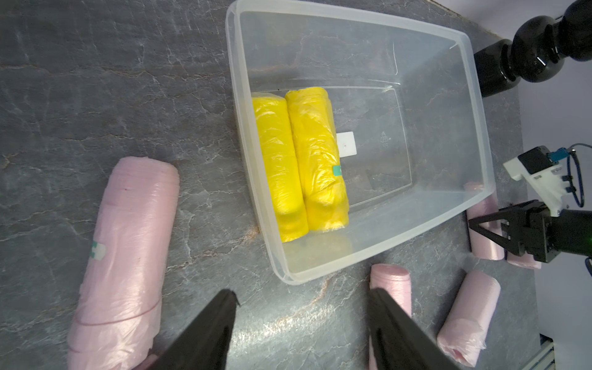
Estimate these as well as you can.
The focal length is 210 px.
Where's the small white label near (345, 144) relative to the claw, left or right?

right

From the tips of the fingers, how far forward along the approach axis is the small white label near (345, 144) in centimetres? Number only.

21.2

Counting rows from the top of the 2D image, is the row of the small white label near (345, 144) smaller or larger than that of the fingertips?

smaller

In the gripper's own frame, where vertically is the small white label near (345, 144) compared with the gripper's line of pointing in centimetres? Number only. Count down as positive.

-0.3

